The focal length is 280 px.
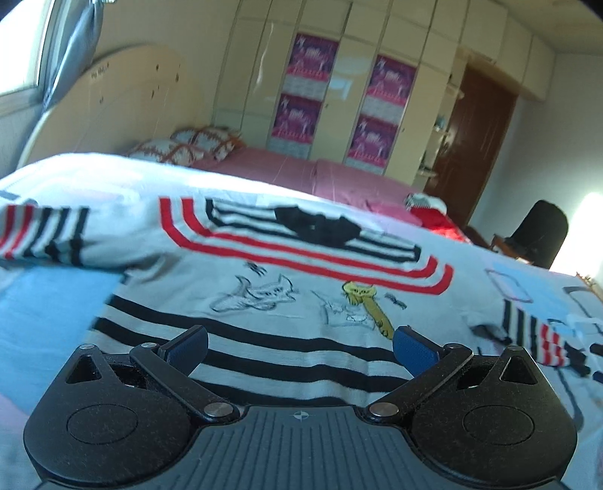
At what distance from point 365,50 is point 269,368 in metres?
2.688

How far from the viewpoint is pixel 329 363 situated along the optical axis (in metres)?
0.247

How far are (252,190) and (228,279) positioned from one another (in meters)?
0.285

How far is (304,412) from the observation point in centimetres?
6.3

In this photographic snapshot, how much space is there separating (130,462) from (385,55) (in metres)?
2.816

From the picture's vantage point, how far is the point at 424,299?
37.6 centimetres

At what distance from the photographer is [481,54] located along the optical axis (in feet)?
5.826

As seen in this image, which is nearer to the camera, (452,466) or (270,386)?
(452,466)

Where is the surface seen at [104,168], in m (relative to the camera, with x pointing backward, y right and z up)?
(-0.474, -0.433, 0.210)

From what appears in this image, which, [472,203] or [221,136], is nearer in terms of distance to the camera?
[221,136]

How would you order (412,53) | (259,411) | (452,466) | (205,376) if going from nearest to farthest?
1. (452,466)
2. (259,411)
3. (205,376)
4. (412,53)

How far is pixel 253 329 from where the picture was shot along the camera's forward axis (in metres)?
0.261

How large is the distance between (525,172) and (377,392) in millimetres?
3449

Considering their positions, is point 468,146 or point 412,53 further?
point 468,146

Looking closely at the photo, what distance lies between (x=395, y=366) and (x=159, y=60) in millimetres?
1696

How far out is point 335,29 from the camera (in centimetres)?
183.3

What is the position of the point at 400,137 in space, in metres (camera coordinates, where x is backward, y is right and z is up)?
(-2.384, 0.927, 1.216)

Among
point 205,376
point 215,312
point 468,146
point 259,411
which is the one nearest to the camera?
point 259,411

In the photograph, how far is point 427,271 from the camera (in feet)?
1.449

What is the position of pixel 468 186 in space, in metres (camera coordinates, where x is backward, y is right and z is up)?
(-3.050, 2.094, 0.997)

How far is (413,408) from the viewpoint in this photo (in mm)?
63

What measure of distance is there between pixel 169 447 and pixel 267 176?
1577mm

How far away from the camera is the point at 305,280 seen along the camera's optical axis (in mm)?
351
